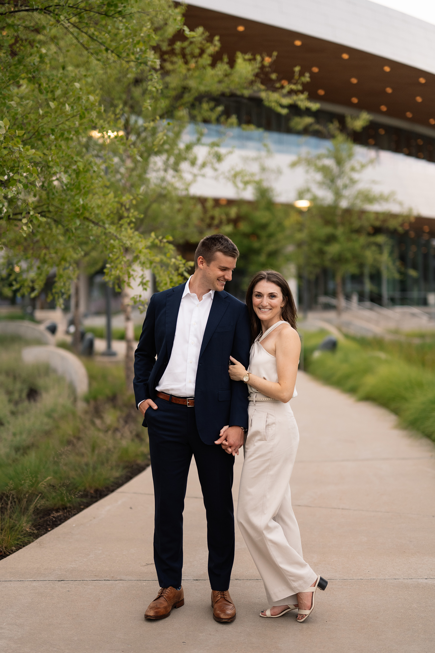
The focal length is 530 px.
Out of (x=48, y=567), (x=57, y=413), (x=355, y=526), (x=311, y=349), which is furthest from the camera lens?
(x=311, y=349)

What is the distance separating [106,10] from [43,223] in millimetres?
1991

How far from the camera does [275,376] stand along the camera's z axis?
3.11 meters

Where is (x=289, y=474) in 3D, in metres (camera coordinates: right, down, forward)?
(0.42, 0.86, 3.05)

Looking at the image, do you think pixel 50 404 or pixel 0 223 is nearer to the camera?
pixel 0 223

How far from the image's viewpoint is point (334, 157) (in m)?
22.5

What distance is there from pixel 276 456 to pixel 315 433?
4888mm

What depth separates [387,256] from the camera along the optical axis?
24.7m

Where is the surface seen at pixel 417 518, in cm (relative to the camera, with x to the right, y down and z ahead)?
(172, 165, 453)

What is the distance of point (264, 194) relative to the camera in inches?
974

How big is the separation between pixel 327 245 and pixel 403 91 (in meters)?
13.1

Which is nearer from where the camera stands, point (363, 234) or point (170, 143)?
point (170, 143)

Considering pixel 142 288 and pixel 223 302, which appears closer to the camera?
pixel 223 302

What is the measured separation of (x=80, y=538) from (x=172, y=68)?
277 inches

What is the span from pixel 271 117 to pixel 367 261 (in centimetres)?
1125

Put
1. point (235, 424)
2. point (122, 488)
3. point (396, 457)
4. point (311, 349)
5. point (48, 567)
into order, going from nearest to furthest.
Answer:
point (235, 424)
point (48, 567)
point (122, 488)
point (396, 457)
point (311, 349)

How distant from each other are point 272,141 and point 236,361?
28.5m

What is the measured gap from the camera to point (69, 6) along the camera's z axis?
4387 mm

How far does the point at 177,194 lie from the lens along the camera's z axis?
1056 cm

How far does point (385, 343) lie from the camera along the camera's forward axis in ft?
46.2

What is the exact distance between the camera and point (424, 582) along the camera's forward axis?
3400mm

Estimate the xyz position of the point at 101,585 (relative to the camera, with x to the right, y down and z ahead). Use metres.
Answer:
(-0.75, 1.67, 3.40)

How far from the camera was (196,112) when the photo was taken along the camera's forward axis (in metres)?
8.88
